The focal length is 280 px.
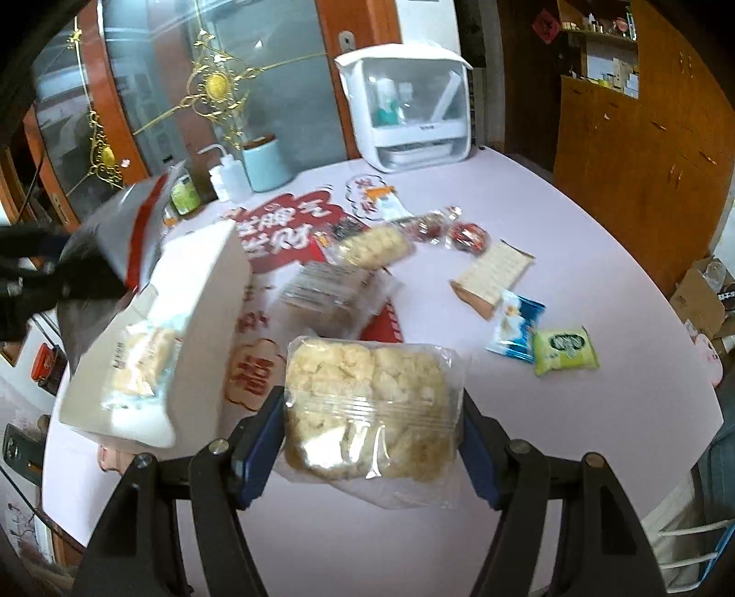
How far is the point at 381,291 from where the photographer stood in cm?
31.8

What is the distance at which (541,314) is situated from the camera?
27.7 cm

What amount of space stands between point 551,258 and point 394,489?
14.90 inches

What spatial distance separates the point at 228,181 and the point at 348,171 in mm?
309

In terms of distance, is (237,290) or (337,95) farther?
(337,95)

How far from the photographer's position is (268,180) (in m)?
0.61

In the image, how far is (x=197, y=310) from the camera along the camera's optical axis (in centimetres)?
24.1

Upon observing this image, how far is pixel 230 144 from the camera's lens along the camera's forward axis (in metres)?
0.61

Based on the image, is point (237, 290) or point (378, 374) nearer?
point (378, 374)

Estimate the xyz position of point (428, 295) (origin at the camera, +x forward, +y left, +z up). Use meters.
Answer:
(0.323, -0.070, 0.024)

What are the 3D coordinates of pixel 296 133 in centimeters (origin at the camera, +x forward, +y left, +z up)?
(64.5, 20.0, 50.6)

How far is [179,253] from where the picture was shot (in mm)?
377

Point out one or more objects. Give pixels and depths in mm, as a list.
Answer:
- blue packet (513, 329): 251 mm
- green packet (564, 349): 227 mm
- white appliance (409, 104): 476 mm
- pale snack packet (138, 358): 284 mm
- white storage box (184, 329): 218 mm
- squeeze bottle (226, 175): 574 mm

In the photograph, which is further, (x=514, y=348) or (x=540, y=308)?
(x=540, y=308)

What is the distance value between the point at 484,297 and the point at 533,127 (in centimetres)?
314.9

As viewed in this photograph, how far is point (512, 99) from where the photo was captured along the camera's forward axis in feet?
6.95

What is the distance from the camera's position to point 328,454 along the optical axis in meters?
0.09

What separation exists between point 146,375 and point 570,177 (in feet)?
7.90
